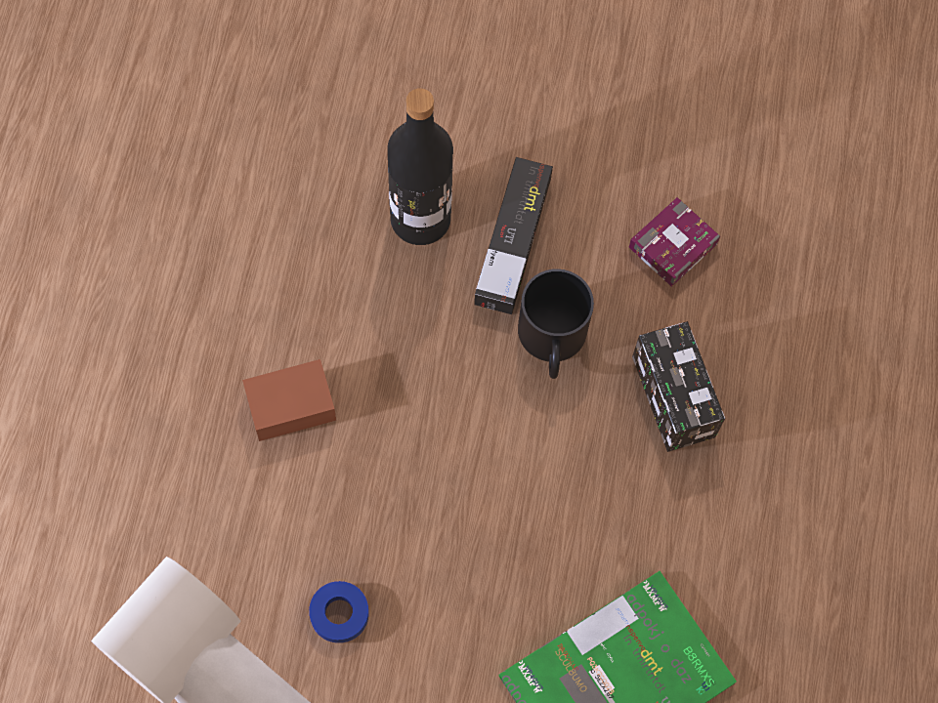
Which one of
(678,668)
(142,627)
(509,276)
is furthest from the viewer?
(509,276)

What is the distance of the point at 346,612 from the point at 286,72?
27.95 inches

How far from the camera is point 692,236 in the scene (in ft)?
6.969

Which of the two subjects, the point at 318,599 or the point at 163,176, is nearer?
the point at 318,599

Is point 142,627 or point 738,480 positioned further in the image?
point 738,480

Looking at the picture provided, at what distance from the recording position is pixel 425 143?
1.930m

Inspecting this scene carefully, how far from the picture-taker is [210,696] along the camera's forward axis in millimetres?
1178

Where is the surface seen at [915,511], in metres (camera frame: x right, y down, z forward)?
(0.527, 0.189, 2.035)

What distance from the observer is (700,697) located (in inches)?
76.38

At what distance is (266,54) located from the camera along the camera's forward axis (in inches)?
87.80

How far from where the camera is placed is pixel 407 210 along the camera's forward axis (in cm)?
205.2

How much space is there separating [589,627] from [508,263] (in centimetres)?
45.1

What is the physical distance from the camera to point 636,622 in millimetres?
1968

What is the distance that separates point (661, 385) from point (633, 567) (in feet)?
0.706

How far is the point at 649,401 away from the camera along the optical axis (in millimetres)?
2072

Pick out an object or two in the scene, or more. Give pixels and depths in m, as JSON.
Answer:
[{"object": "block", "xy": [289, 399], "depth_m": 2.020}]

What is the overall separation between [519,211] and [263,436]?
41.8 centimetres

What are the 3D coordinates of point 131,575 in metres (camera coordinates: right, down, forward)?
(-0.389, 0.259, 1.986)
